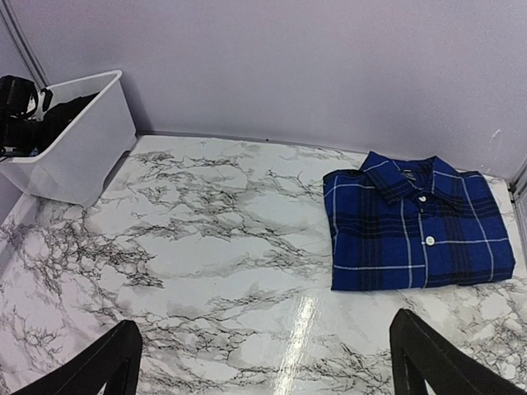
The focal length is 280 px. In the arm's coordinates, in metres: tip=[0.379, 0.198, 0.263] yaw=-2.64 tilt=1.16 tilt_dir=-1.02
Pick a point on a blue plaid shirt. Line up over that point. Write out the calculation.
Blue plaid shirt: at (416, 224)
Spot straight below the gripper: (286, 378)
Offset right in the image ≈ 0.194 m
Offset up in the image ≈ 0.173 m
Image right, in the arm's axes = (cos(yaw), sin(yaw)) = (cos(-2.64), sin(-2.64)) = (-0.877, -0.481)
Image up, in the arm's axes = (-sin(yaw), cos(yaw)) = (0.481, -0.877)
Move = offset right × image right + offset up × image up = 0.194 × (-0.877, -0.481) + 0.173 × (0.481, -0.877) = (-0.087, -0.245) m
New position = tip + move = (0.379, 0.198) + (-0.087, -0.245) = (0.292, -0.047) m
Distance to move = √((-0.087)² + (-0.245)²) = 0.260 m
Lined up already (within 0.02 m)? 0.260 ≥ 0.02, so no
